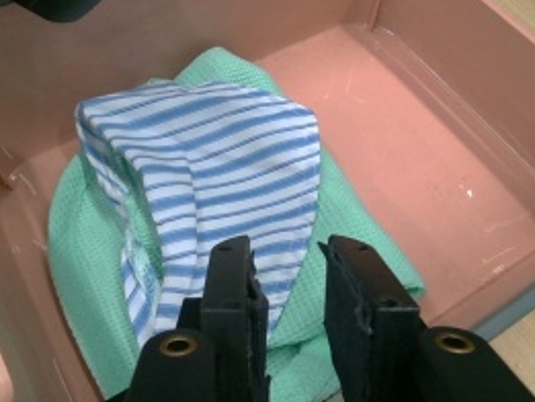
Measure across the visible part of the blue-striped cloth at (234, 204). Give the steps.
True span ~ 8.5 cm
Edge pixels: (121, 215), (315, 197)
Span in the image = sqrt((315 - 121)**2 + (215 - 197)**2) = 195 px
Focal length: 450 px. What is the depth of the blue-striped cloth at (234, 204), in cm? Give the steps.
Depth = focal length * true span / span in the image = 450 * 8.5 / 195 = 19.6 cm
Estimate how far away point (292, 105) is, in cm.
21.0
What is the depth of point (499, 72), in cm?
22.8
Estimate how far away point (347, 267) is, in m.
0.09
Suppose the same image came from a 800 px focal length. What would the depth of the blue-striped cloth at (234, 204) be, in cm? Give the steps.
Depth = focal length * true span / span in the image = 800 * 8.5 / 195 = 34.9 cm
